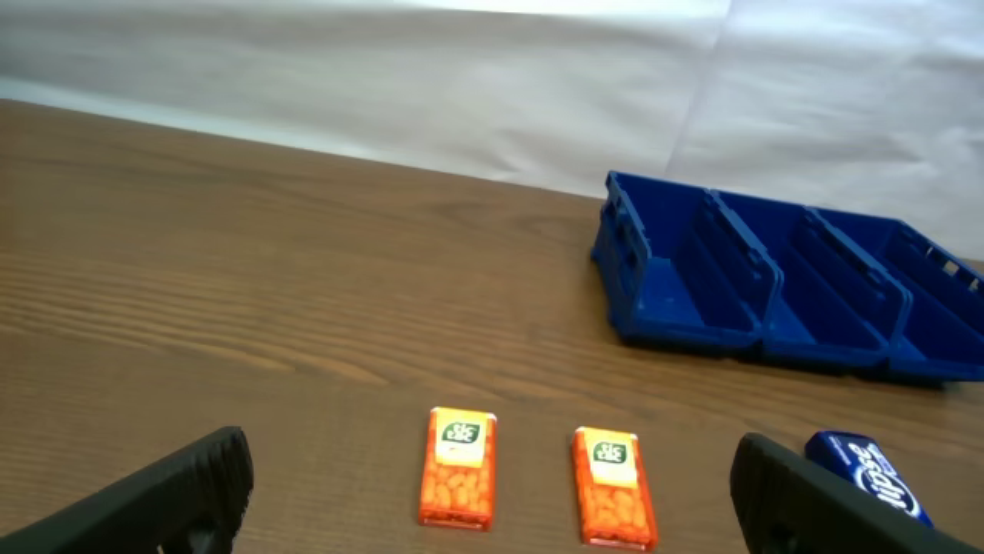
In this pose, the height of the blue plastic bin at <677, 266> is 0.083 metres.
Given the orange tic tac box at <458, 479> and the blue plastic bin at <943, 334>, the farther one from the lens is the blue plastic bin.
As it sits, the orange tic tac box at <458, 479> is 0.015 metres tall.
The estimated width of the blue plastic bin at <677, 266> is 0.158 metres.
